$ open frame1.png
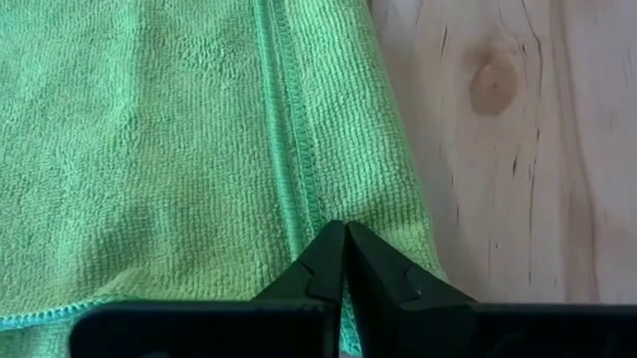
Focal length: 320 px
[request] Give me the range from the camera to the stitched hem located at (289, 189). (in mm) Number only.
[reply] 116
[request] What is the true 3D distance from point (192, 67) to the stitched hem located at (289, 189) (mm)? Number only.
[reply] 72
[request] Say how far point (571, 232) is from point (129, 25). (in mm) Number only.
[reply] 196
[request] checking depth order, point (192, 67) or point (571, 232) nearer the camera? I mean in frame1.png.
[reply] point (571, 232)
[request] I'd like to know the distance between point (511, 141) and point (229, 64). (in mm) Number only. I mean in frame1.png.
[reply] 114
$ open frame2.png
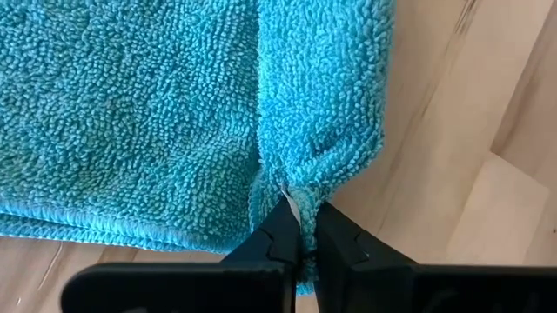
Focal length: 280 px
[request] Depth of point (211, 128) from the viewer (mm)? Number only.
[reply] 112
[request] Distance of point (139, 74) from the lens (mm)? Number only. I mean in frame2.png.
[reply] 107
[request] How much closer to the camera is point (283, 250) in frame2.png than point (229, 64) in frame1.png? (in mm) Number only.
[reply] 72
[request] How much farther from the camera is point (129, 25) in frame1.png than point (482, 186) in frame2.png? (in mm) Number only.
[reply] 28
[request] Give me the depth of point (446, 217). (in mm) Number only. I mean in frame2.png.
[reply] 116
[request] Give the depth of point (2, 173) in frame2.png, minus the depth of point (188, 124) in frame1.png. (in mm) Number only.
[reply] -34
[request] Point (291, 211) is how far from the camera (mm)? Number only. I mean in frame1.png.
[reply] 113
